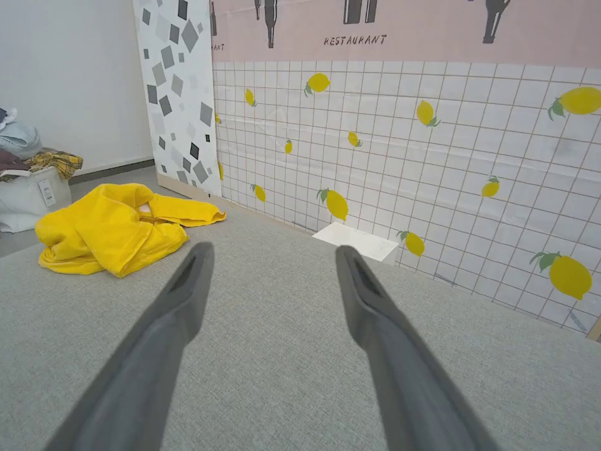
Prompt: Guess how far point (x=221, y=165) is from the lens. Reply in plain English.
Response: Looking through the camera, point (x=221, y=165) is about 128.7 cm away.

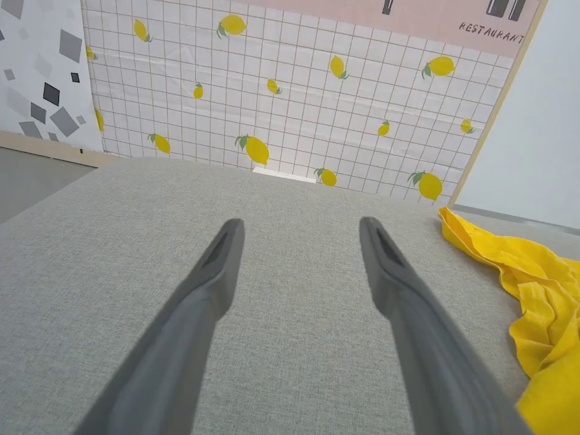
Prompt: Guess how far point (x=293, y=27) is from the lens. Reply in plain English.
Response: Looking through the camera, point (x=293, y=27) is about 79.0 cm away.

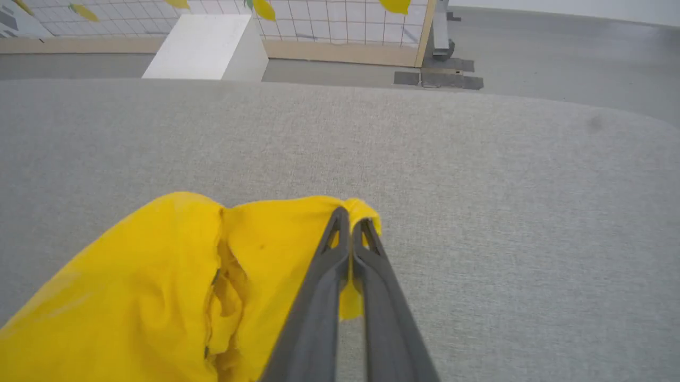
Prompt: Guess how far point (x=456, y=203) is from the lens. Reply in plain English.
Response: Looking through the camera, point (x=456, y=203) is about 22.0 cm away.

